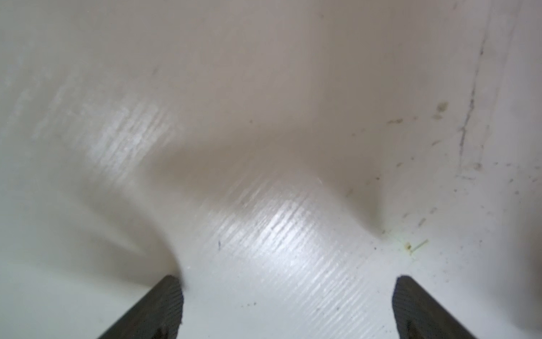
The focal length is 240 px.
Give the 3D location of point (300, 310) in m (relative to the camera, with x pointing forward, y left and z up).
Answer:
(0.122, -0.015, -0.064)

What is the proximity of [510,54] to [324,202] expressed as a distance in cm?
8.7

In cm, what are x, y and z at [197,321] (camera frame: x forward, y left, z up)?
(11.5, 3.3, -6.4)

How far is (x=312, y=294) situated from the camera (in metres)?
0.12

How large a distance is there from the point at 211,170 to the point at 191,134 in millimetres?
14

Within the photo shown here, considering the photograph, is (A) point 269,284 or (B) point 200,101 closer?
(B) point 200,101

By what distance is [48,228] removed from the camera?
8.8cm

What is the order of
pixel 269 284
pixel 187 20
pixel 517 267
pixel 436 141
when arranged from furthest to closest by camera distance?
1. pixel 517 267
2. pixel 269 284
3. pixel 436 141
4. pixel 187 20

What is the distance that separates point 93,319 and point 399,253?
0.445ft

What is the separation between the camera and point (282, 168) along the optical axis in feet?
0.29

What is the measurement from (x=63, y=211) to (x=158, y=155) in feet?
0.12

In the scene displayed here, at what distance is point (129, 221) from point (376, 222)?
9.8 cm

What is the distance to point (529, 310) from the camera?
154 mm

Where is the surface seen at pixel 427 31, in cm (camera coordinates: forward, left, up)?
(7.4, -5.2, 4.3)

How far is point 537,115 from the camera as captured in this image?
92mm

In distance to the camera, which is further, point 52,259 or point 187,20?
point 52,259

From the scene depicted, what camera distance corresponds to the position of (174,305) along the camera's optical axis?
0.10 meters

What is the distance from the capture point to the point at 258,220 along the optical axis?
9.7cm

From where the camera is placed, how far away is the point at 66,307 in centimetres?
10.2

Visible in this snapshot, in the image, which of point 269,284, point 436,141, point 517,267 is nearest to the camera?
point 436,141

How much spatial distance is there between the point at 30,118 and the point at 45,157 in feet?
0.04

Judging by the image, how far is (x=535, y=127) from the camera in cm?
9.4
